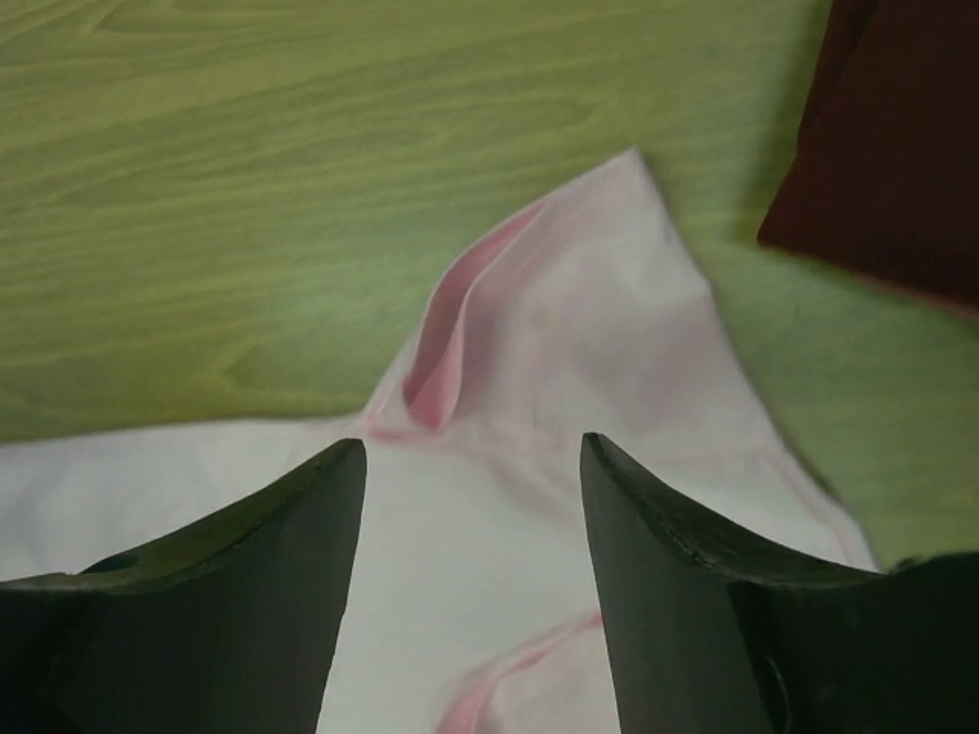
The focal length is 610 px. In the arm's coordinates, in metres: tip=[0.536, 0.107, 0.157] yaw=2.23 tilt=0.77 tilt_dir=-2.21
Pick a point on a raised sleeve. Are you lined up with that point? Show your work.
Raised sleeve: pixel (536, 306)
Going straight down, the gripper lands at: (550, 379)
Error right in the picture ≈ -0.005 m
Error up in the picture ≈ 0.032 m
Picture right, in the arm's axes = (cos(yaw), sin(yaw)) = (cos(2.23), sin(2.23)) = (-0.612, 0.790)
Picture up, in the arm's axes = (-sin(yaw), cos(yaw)) = (-0.790, -0.612)
Move = error right × picture right + error up × picture up = -0.005 × (-0.612, 0.790) + 0.032 × (-0.790, -0.612) = (-0.022, -0.024) m
Goal = tip + move = (0.536, 0.107) + (-0.022, -0.024) = (0.514, 0.083) m
Distance to move = √((-0.022)² + (-0.024)²) = 0.033 m
Lined up (within 0.02 m)? 0.033 ≥ 0.02, so no
